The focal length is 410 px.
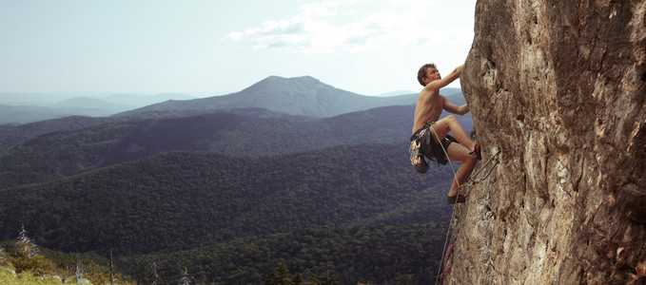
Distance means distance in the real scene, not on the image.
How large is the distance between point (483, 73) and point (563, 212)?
6.88 feet

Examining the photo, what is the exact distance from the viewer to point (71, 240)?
7881 cm

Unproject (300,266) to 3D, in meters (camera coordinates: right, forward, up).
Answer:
(-3.21, 58.28, -17.44)

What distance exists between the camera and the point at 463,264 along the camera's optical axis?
665 centimetres

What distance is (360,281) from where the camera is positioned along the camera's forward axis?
52281mm

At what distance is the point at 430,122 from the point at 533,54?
2586 mm

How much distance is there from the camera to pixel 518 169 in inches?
195

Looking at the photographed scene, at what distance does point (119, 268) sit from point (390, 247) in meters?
38.8

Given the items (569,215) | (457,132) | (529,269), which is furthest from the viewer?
(457,132)

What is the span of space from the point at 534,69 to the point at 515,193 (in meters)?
1.69

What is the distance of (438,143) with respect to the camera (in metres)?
6.45

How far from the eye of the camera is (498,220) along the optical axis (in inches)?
220

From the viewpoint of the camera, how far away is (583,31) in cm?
324

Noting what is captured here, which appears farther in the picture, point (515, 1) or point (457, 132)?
point (457, 132)

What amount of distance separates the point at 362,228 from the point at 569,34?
221ft

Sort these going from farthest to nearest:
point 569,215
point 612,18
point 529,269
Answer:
point 529,269 > point 569,215 > point 612,18

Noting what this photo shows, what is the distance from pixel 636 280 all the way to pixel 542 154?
1.47 meters

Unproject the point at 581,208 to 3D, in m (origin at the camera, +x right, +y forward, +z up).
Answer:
(2.17, 3.48, -0.55)

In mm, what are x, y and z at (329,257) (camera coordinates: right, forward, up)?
(951, 59250, -16511)

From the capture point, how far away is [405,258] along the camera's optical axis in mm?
56031

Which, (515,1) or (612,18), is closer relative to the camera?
(612,18)

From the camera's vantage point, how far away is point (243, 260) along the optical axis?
192ft

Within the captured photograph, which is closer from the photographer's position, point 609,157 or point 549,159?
point 609,157
